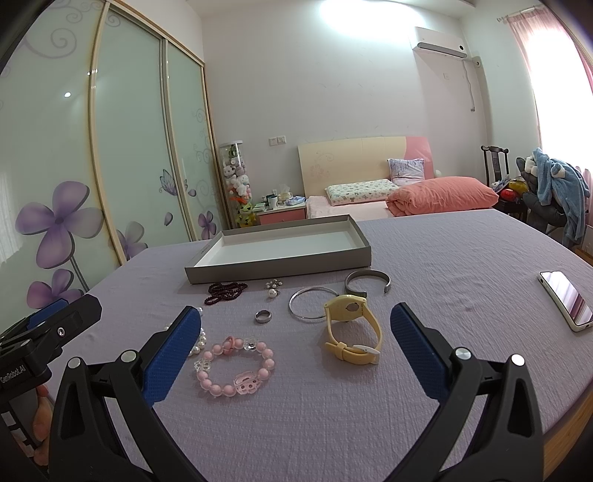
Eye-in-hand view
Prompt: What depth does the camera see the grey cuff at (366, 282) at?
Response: 32.2 cm

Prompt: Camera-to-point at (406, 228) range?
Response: 49.5 cm

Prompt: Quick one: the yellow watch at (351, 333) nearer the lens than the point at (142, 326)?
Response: yes

